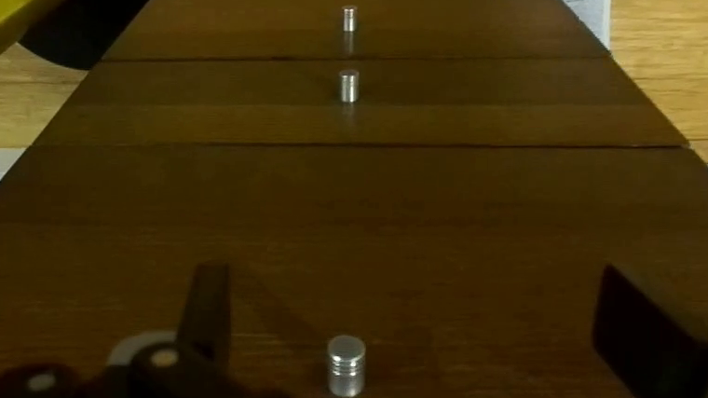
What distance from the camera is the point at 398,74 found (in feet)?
1.486

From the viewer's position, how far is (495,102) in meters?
0.414

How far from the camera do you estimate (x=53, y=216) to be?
30.4 centimetres

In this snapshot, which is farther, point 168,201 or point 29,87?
point 29,87

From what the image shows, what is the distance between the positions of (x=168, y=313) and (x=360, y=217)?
0.100 metres

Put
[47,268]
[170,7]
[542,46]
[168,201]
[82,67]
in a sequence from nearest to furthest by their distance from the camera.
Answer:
[47,268] < [168,201] < [542,46] < [170,7] < [82,67]

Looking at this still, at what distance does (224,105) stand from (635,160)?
0.227 m

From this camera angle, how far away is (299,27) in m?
0.533

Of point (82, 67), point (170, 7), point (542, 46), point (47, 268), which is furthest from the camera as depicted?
point (82, 67)

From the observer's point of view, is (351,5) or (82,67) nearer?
(351,5)

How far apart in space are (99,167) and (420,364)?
0.203 m

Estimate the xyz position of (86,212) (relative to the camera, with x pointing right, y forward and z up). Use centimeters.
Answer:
(-12.5, 30.8, -0.6)

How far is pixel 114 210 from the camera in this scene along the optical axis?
310mm

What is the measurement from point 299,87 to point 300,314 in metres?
0.215

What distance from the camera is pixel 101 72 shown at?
1.489 ft

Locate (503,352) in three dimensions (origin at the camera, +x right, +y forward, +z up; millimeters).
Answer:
(51, 241, -53)

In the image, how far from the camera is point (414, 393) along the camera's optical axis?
0.733ft

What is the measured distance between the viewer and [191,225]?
0.988 feet

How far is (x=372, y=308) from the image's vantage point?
0.258 m

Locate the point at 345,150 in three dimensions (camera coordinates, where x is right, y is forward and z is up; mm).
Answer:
(-5, 363, 26)

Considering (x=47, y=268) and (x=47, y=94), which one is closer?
(x=47, y=268)

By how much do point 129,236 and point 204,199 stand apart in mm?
42

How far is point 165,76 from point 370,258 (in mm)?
236
